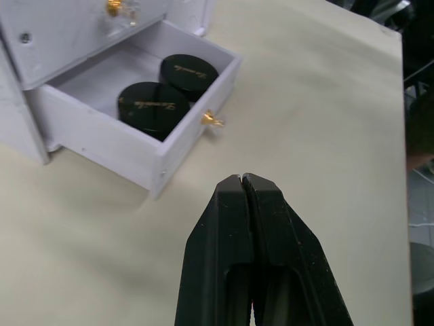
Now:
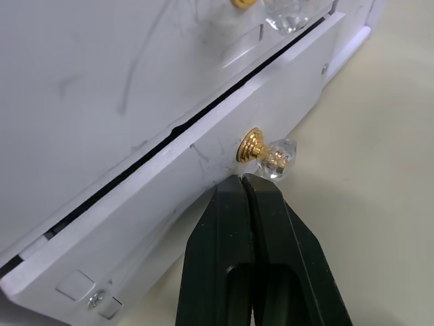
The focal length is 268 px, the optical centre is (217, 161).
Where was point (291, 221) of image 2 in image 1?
on the gripper
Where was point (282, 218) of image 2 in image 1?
on the gripper
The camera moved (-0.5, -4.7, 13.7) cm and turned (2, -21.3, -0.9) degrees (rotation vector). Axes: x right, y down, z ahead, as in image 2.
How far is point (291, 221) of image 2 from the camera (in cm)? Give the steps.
In image 1: it moves with the camera, so can't triangulate
Depth by eye ≈ 6.7 cm
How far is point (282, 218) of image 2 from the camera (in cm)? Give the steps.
In image 1: it moves with the camera, so can't triangulate
Depth by eye ≈ 6.7 cm
